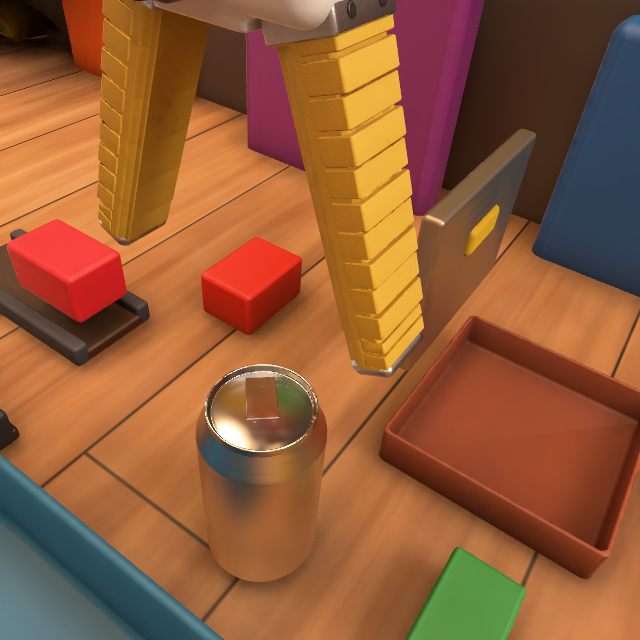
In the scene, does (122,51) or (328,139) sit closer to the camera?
(328,139)

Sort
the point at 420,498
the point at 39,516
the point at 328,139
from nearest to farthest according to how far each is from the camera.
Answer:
1. the point at 328,139
2. the point at 39,516
3. the point at 420,498

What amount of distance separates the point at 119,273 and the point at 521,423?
304mm

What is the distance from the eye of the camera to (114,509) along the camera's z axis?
346 mm

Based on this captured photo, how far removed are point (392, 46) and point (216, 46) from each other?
634 millimetres

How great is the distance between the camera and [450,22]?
1.605 feet

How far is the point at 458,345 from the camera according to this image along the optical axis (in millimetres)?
449

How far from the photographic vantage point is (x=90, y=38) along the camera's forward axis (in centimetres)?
79.6

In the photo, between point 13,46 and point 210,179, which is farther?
point 13,46

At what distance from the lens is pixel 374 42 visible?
170 millimetres

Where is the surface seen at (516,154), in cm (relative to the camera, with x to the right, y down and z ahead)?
(10.9, -9.2, 32.8)

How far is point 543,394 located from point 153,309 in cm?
30.8

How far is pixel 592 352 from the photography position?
0.47 meters

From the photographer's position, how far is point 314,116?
0.567 feet

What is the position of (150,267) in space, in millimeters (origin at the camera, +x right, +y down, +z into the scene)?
(-149, -46, 518)

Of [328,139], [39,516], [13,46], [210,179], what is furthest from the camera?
[13,46]

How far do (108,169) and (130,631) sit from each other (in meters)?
0.22

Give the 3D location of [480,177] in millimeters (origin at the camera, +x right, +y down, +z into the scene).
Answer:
(82, -73, 302)

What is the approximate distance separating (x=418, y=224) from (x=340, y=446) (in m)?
0.29

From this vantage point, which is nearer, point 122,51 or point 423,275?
point 122,51

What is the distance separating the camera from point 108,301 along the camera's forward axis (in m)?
0.43

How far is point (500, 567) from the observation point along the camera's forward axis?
1.103 ft

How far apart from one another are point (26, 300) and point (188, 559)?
253 mm
